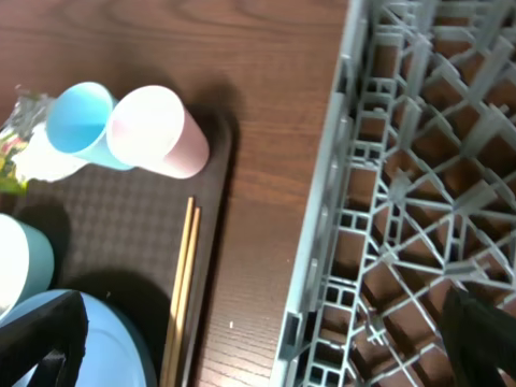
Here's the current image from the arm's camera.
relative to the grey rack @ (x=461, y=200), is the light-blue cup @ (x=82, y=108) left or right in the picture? Left
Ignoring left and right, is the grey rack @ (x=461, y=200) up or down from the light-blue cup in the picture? Down
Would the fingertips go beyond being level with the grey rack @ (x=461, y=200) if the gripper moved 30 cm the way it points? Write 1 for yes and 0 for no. 1
